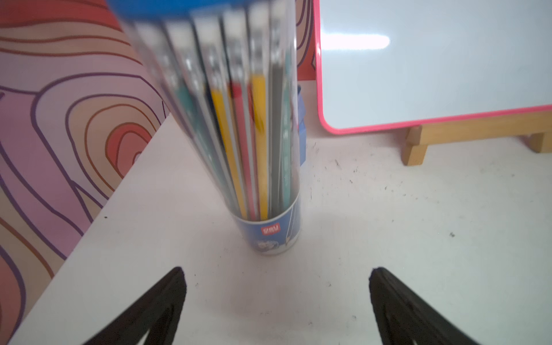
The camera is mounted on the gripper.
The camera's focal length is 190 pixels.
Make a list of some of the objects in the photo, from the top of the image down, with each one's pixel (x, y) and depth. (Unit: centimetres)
pencil: [258, 15], 6.0 cm
whiteboard with pink frame: [381, 64], 19.5 cm
clear pencil container: [225, 70], 6.5 cm
pencil: [280, 138], 10.3 cm

